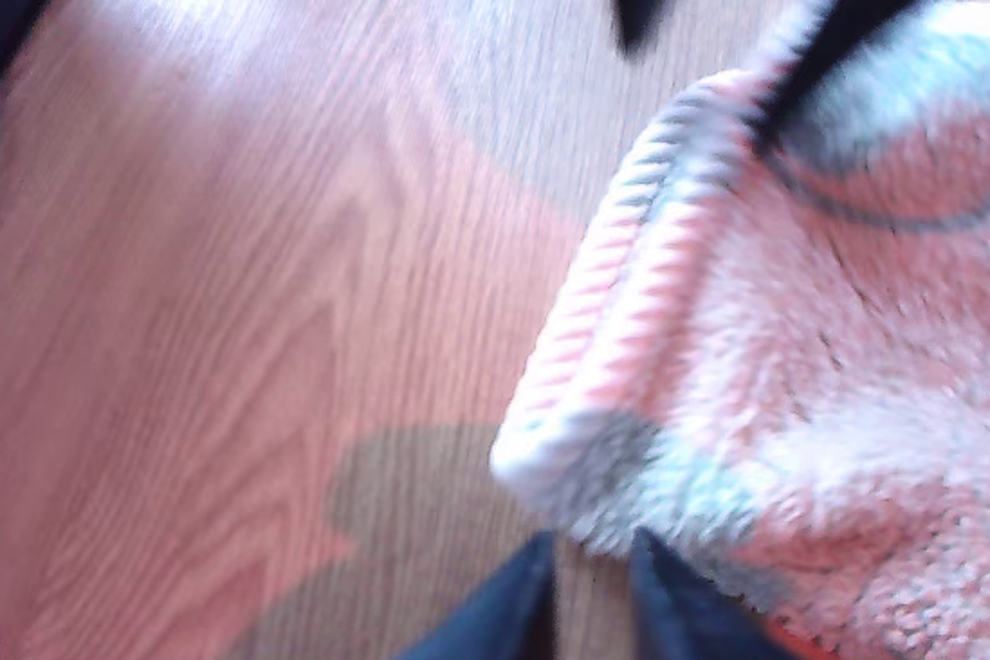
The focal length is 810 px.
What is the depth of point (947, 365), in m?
0.179
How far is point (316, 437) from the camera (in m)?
0.220
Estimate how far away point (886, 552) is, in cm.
17.0
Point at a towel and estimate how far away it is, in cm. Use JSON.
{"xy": [877, 478], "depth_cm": 16.5}
